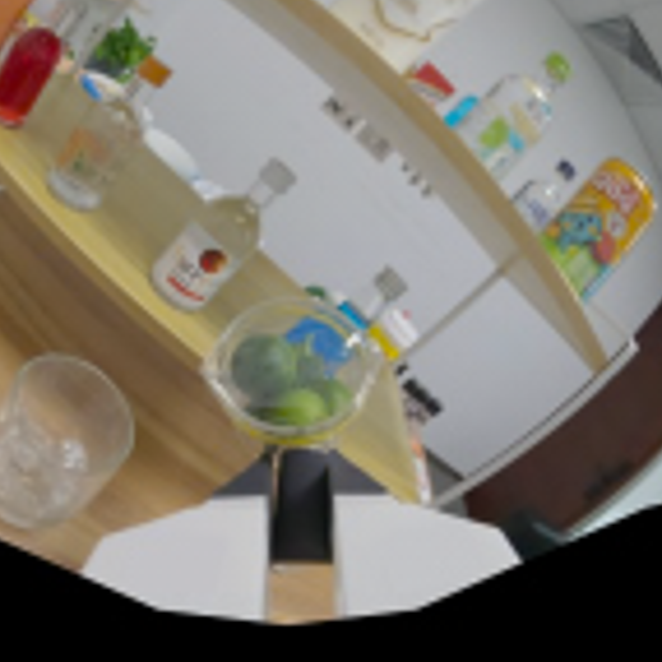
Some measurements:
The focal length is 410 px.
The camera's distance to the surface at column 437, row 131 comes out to 156 mm.
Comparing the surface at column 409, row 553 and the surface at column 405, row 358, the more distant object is the surface at column 405, row 358.
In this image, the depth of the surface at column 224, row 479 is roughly 373 mm.
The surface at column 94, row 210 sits 209 mm from the camera.
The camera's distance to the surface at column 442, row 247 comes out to 2077 mm.
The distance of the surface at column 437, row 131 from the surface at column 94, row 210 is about 200 mm.
